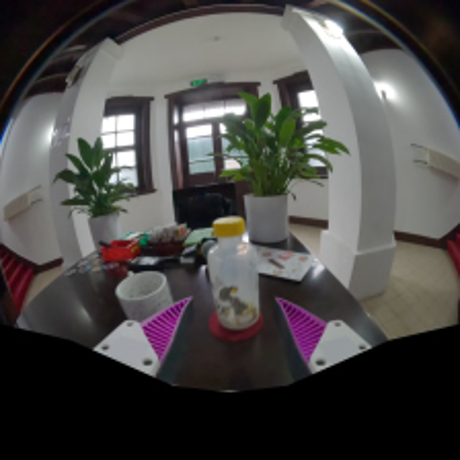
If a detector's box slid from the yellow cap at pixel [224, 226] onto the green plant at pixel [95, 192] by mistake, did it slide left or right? Left
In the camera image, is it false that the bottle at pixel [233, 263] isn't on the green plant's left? No
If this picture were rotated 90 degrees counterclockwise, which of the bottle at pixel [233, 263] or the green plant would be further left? The green plant
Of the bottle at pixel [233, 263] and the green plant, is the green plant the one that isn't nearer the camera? Yes
